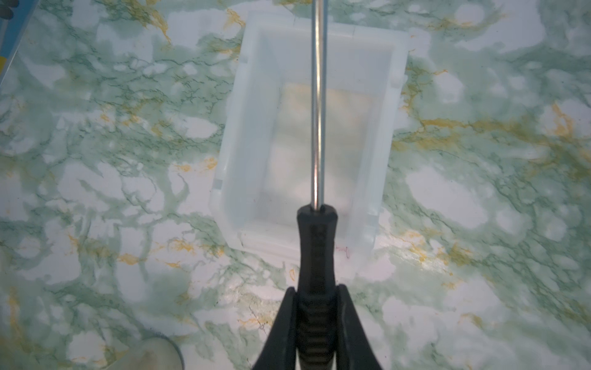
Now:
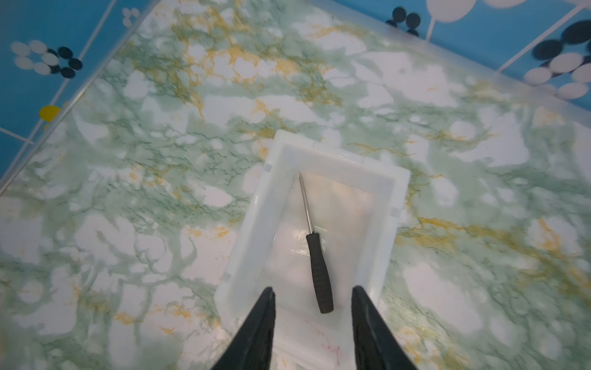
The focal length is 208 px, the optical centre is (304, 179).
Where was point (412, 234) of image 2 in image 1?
[414, 138]
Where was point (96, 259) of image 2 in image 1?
[86, 208]
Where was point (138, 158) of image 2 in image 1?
[105, 96]
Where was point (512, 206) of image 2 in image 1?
[523, 94]
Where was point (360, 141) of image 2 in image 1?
hidden
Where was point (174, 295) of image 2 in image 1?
[173, 232]
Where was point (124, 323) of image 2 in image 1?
[129, 264]
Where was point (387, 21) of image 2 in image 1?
out of view
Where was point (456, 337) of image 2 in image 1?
[462, 233]
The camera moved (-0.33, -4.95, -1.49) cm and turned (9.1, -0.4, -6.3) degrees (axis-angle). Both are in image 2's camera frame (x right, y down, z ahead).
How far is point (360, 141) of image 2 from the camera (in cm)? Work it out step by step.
Match in image 1: hidden, so can't triangulate
Depth: about 25.4 cm
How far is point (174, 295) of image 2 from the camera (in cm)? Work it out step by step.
Match in image 1: (173, 232)
Lens distortion: small, but non-square pixels can throw off triangulation
Depth: about 23.6 cm
